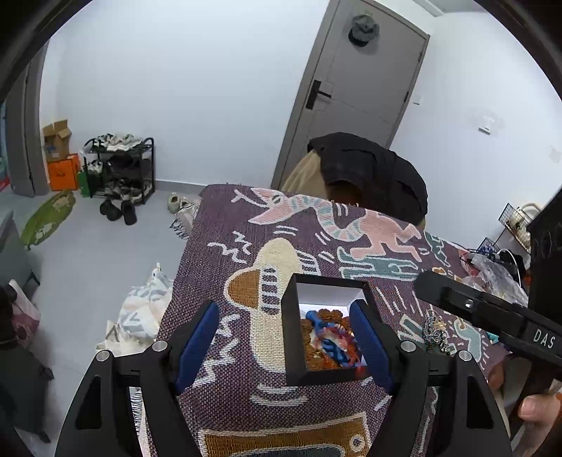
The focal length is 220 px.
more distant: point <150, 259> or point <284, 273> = point <150, 259>
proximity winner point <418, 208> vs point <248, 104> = point <418, 208>
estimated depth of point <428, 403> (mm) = 191
